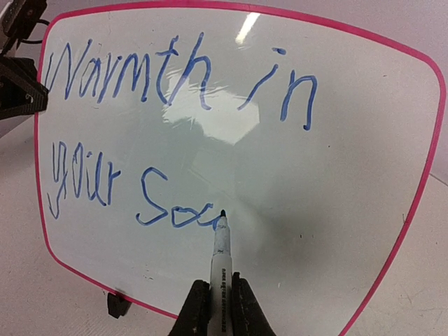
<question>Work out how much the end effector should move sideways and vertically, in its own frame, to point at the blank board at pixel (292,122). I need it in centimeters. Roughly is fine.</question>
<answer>right 4 centimeters, up 5 centimeters</answer>
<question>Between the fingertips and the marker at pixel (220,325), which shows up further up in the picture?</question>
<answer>the fingertips</answer>
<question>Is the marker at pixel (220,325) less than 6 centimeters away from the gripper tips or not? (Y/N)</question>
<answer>Y</answer>
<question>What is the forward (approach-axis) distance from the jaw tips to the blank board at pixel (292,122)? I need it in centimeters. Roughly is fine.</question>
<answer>roughly 8 centimeters</answer>
